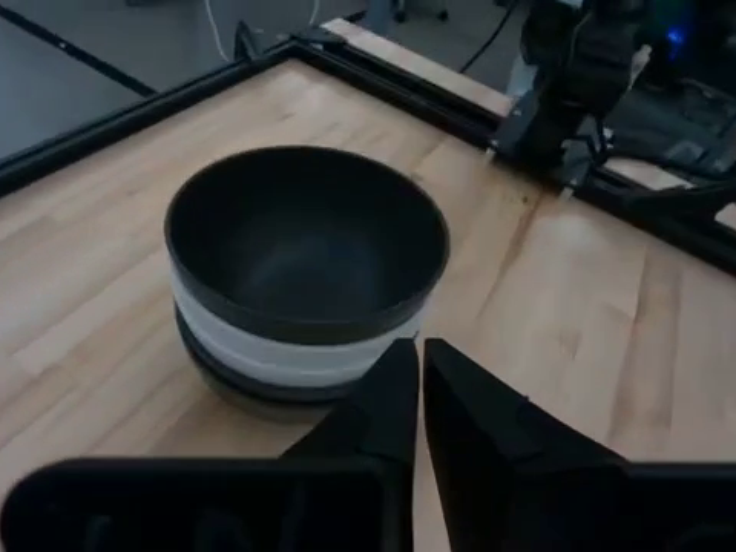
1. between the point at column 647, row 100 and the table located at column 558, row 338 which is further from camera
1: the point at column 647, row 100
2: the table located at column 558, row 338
1
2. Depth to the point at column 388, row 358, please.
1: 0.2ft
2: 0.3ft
2
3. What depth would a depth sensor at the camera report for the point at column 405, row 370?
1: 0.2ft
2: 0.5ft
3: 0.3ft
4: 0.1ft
3
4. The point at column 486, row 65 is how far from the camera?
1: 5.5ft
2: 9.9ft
2
